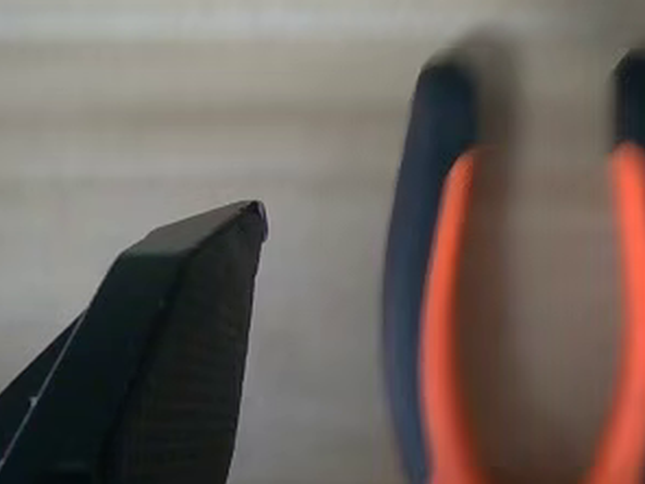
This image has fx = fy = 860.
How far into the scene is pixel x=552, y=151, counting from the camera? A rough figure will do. 16 centimetres
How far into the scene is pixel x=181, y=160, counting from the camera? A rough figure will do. 18 centimetres
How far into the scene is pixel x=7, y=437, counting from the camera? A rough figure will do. 7 centimetres
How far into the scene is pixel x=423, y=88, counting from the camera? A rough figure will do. 17 centimetres
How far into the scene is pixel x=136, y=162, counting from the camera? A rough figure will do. 19 centimetres
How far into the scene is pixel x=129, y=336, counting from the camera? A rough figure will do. 7 centimetres
